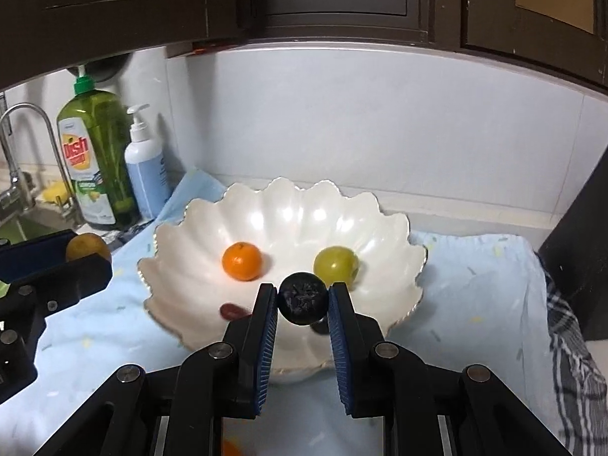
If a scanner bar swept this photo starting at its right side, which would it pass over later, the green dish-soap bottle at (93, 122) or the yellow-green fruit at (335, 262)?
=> The green dish-soap bottle
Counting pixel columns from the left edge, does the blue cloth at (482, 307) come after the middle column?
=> Yes
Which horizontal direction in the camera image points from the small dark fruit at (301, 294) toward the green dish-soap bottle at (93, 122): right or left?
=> Left
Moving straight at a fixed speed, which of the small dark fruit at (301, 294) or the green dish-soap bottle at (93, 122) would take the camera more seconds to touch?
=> The green dish-soap bottle
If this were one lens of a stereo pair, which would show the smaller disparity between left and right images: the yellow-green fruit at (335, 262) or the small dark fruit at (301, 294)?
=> The yellow-green fruit
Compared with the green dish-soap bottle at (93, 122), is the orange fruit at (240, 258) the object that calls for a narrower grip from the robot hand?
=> Yes
